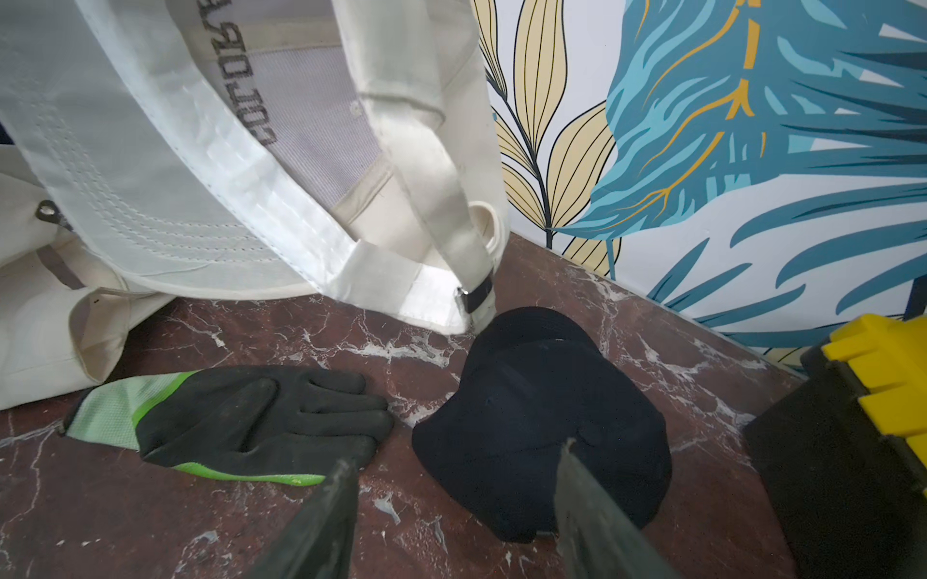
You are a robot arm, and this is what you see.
Measured against the glove, does the black cap at pixel (542, 416) sit left or right in the frame? Right
Would the fingertips end up short of the black cap at pixel (542, 416) if the gripper moved forward exactly 50 mm? Yes
